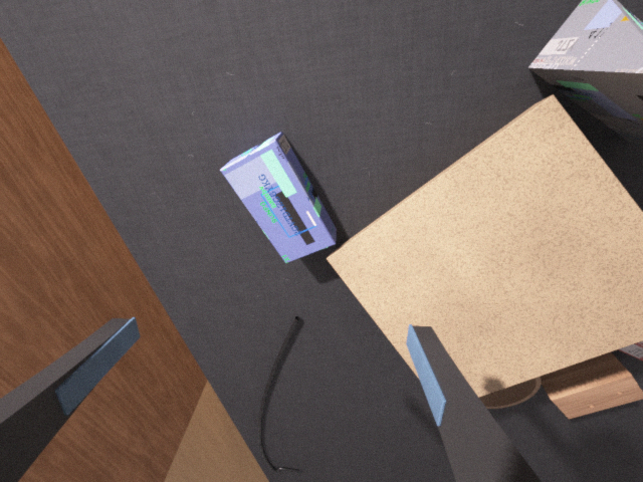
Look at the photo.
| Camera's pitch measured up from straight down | 33° |
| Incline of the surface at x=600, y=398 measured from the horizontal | 0° |
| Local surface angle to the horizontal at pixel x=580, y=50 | 90° |
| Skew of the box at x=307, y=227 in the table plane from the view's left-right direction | 63° |
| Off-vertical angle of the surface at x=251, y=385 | 90° |
